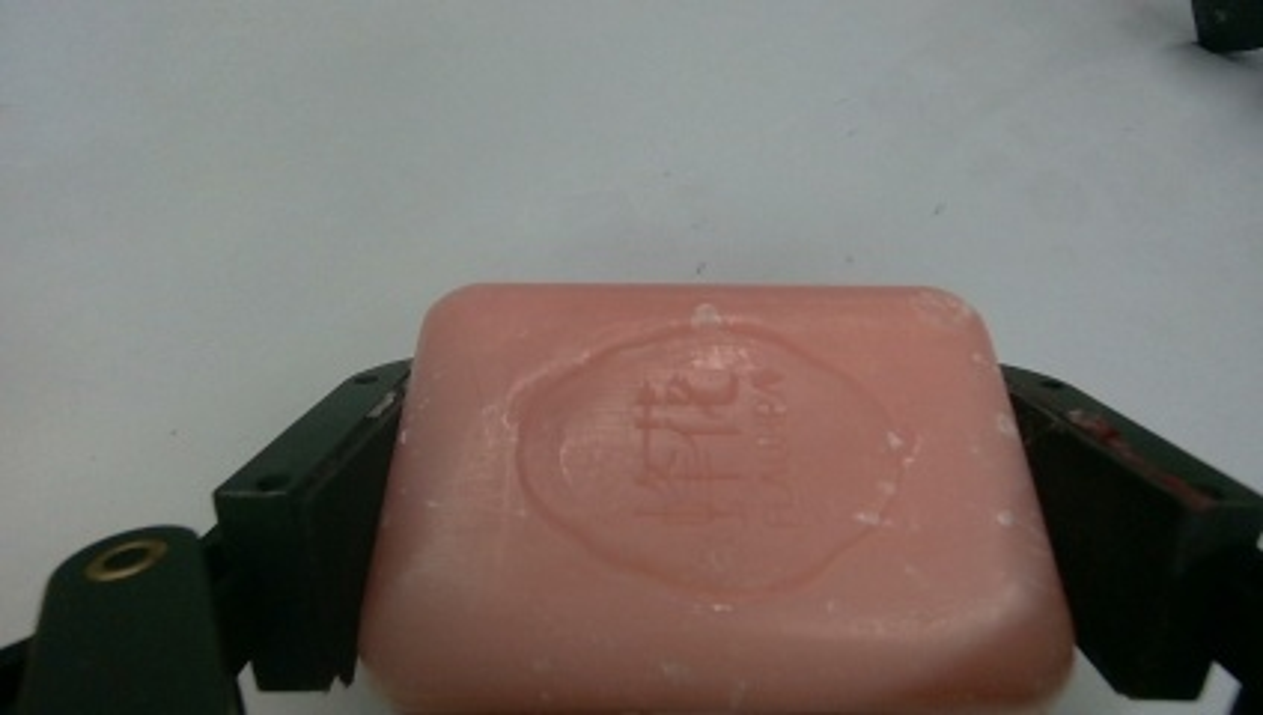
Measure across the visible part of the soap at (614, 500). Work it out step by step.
True size ≈ 7.2 cm
Edges: (385, 500), (1038, 500)
Apparent size = 1038 - 385 = 653 px
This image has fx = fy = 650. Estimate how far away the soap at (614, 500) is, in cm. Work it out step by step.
Distance = focal length · true size / apparent size = 650 · 7.2 / 653 = 7.2 cm
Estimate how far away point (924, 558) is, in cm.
6.6
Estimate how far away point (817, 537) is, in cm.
6.7
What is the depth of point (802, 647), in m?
0.062
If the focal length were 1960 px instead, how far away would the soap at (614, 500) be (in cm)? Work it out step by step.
Distance = focal length · true size / apparent size = 1960 · 7.2 / 653 = 21.6 cm
